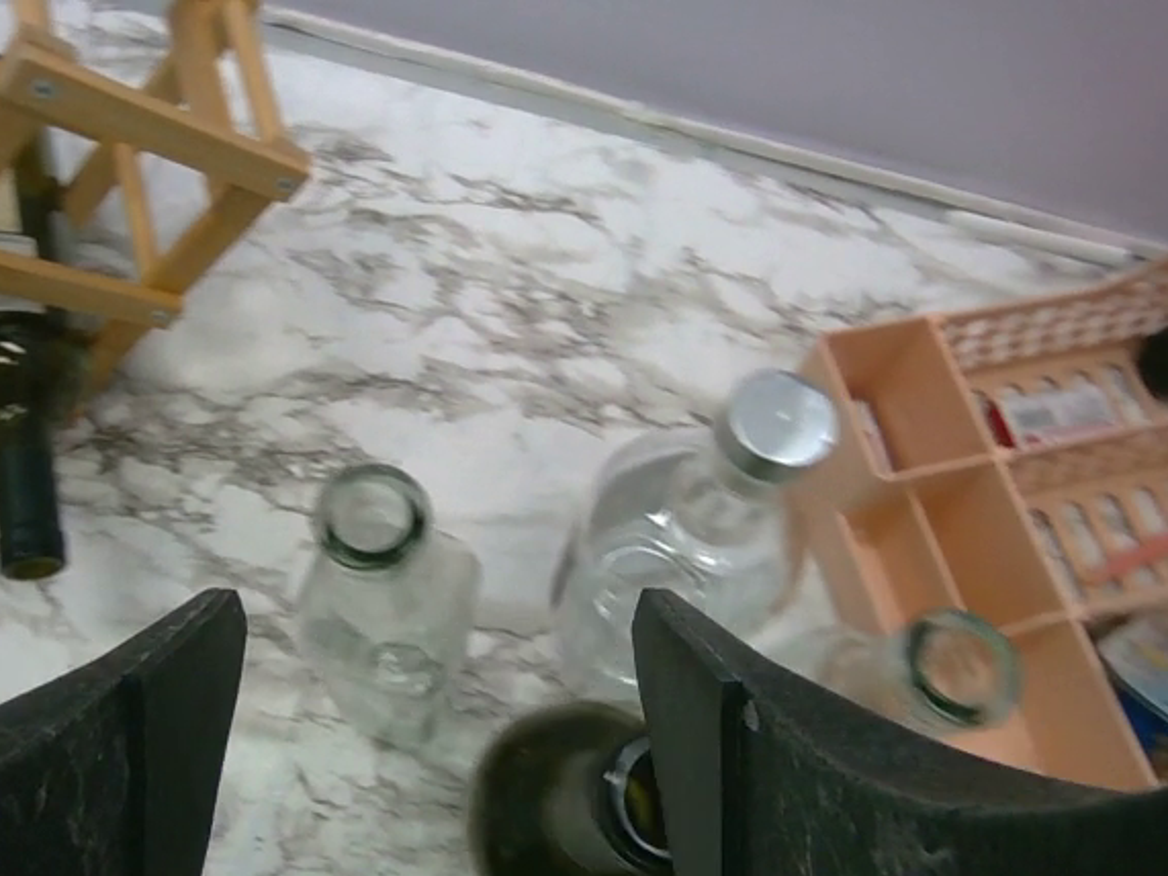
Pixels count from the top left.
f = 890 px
### Which side of the silver cap near (x=778, y=414), right or left from the camera's view, can a gripper come in from sideways with no risk of bumping the dark bottle near (x=7, y=353)?
right

### Shifting the silver cap near (x=778, y=414) which way, left or right in the camera view, would widen the horizontal gap between it and the dark bottle near (x=7, y=353)?
right

